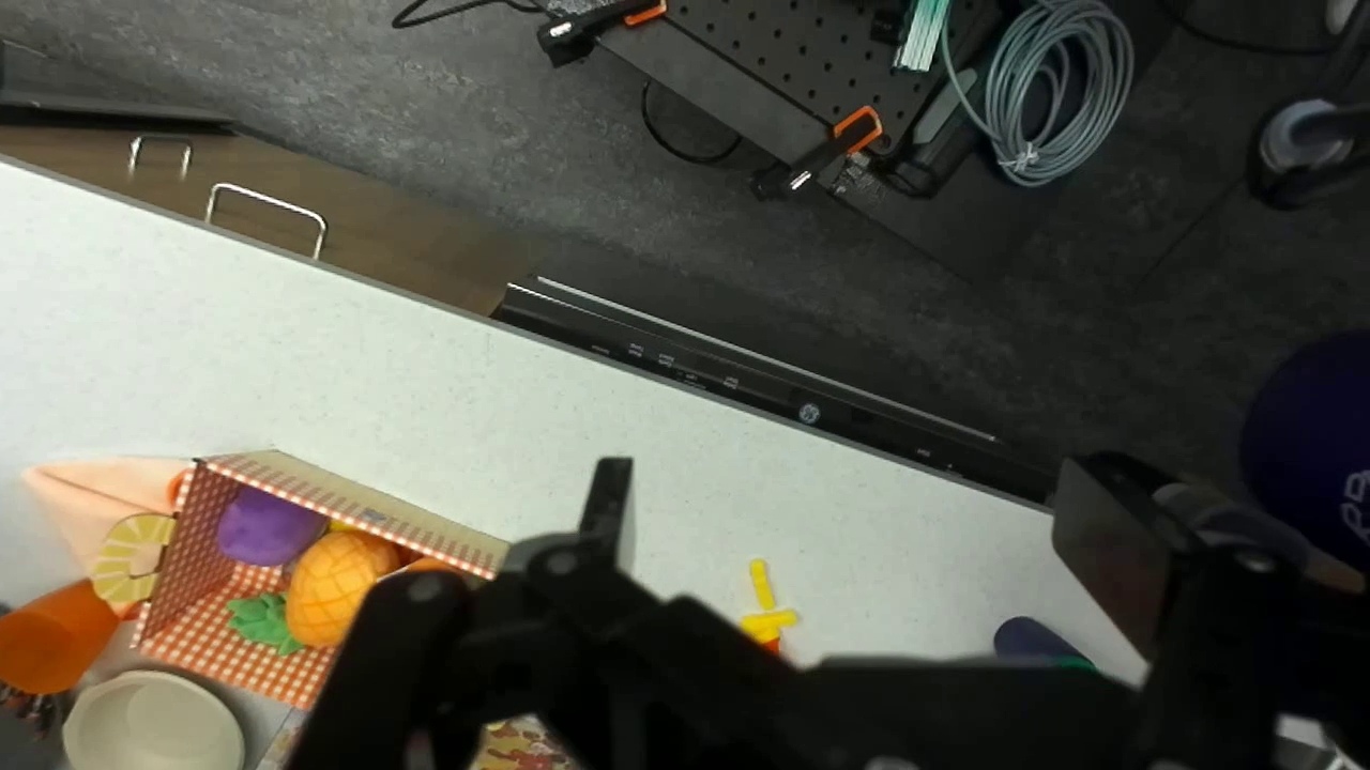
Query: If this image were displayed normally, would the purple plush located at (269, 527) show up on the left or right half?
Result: left
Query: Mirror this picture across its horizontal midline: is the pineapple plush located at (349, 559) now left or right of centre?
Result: left
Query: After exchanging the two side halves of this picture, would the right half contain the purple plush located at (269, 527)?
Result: yes
